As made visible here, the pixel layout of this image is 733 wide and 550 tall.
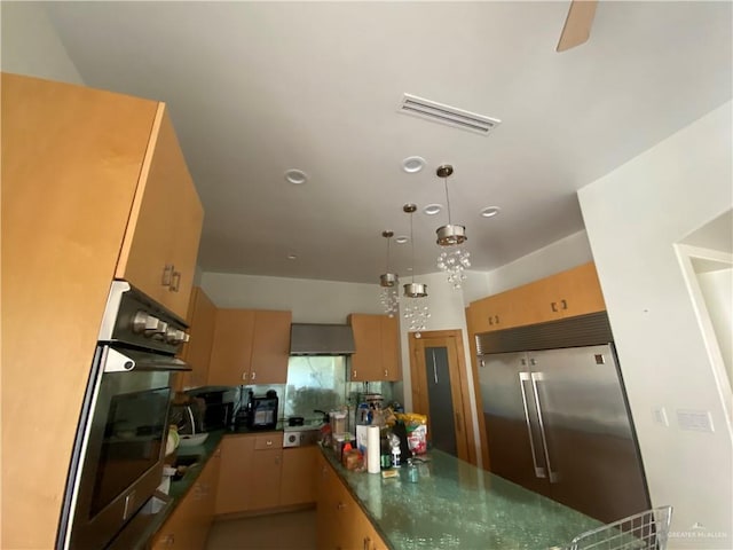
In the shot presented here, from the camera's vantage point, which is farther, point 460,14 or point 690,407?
point 690,407

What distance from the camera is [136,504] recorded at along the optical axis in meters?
1.05

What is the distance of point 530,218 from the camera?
273cm

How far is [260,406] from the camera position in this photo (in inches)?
140

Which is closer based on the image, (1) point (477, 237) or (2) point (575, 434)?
(2) point (575, 434)

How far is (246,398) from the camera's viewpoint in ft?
12.6

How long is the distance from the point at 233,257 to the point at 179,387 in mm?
1550

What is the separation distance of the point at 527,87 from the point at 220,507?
168 inches

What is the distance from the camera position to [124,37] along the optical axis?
47.6 inches

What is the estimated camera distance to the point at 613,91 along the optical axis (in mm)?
1489

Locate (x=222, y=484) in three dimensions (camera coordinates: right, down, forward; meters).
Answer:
(-1.49, 2.17, 3.11)

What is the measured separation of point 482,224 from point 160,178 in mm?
2560

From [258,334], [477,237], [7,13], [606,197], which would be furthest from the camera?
[258,334]

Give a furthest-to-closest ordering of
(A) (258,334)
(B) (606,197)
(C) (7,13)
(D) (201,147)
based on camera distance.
(A) (258,334), (B) (606,197), (D) (201,147), (C) (7,13)

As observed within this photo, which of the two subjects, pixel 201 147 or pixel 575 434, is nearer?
pixel 201 147

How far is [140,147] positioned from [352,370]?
3463mm

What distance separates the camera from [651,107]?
1.58 metres

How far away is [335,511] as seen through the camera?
78.4 inches

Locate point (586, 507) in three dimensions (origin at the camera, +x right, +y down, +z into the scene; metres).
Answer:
(1.63, 1.72, 2.21)

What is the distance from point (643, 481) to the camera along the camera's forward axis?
1.91 meters

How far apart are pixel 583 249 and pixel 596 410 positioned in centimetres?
155

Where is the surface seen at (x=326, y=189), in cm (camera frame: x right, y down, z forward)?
(-30, -64, 224)

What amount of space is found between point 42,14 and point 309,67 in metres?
0.97
